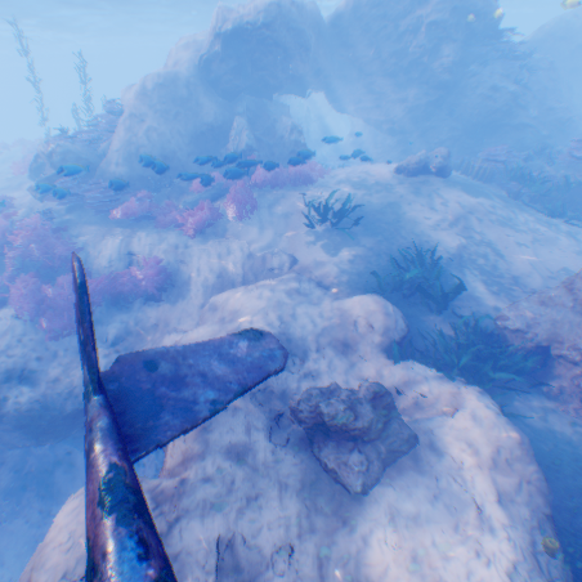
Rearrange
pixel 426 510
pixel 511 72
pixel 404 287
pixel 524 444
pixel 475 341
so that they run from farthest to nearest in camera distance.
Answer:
pixel 511 72 → pixel 404 287 → pixel 475 341 → pixel 524 444 → pixel 426 510

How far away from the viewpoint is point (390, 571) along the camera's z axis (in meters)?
4.83

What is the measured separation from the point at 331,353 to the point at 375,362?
850 millimetres

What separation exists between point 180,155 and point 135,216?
4.05 meters

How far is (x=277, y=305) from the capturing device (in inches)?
375

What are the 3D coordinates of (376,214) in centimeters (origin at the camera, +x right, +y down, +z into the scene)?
(251, -235, 1253)

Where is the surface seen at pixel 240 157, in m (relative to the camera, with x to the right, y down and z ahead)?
(-1.58, -4.11, 12.20)

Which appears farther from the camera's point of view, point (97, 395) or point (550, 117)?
point (550, 117)

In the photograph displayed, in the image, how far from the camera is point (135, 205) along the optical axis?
13.0m

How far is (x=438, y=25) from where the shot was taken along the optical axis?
1752cm

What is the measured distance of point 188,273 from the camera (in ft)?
39.7

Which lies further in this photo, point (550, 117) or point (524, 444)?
point (550, 117)

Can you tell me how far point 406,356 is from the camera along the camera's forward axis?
8.95m

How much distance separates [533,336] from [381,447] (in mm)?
4466

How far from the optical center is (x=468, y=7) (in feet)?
58.6

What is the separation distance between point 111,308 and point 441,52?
17520 millimetres

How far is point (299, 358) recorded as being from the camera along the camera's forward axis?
8.36m

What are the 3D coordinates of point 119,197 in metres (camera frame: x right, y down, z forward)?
(-6.31, -3.43, 14.21)

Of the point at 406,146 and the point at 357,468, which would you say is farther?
the point at 406,146

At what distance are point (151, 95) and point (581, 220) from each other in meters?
16.4

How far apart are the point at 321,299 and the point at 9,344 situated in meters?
8.69

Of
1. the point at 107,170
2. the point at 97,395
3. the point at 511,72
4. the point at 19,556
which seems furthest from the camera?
the point at 511,72

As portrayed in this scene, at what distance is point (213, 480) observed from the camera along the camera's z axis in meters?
5.62
